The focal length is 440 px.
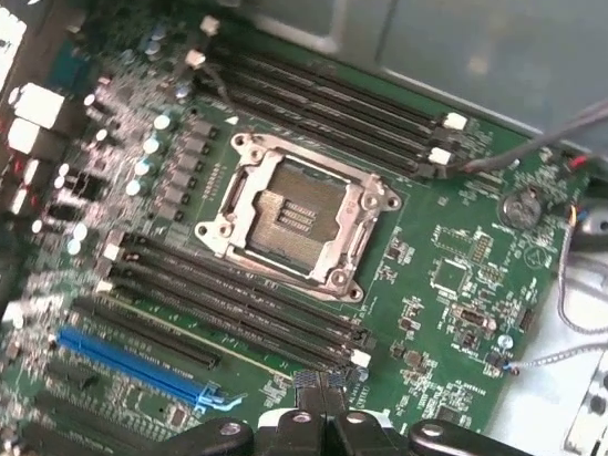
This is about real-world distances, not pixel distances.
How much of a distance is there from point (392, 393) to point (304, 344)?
5.8cm

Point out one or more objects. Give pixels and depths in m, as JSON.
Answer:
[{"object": "motherboard", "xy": [428, 271], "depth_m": 0.249}]

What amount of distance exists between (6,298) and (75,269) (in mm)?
47

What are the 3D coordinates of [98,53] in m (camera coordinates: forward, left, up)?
(0.262, 0.124, 0.105)

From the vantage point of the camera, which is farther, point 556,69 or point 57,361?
point 57,361

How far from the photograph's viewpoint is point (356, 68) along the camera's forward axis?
0.25 meters

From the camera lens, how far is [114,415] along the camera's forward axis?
251mm

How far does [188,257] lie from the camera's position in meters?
0.25

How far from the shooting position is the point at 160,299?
251 mm

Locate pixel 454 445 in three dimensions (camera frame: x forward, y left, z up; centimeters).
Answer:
(9.1, -3.2, -4.6)

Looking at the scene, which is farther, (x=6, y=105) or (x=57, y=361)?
(x=57, y=361)

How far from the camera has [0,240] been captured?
25.2cm

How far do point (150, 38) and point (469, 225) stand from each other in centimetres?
21.7

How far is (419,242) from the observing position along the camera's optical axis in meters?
0.25

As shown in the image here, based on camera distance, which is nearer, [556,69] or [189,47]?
[556,69]

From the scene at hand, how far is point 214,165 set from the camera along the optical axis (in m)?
0.26

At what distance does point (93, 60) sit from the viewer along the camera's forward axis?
26.1 centimetres
